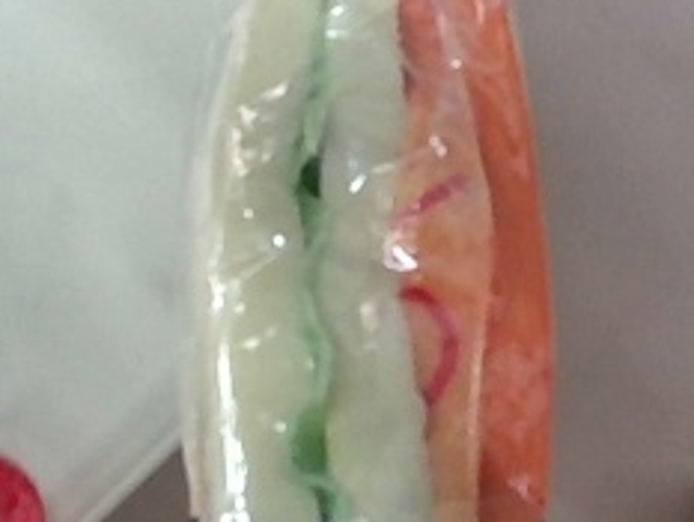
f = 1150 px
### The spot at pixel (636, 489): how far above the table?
0.0cm.

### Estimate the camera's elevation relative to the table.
39.4cm.

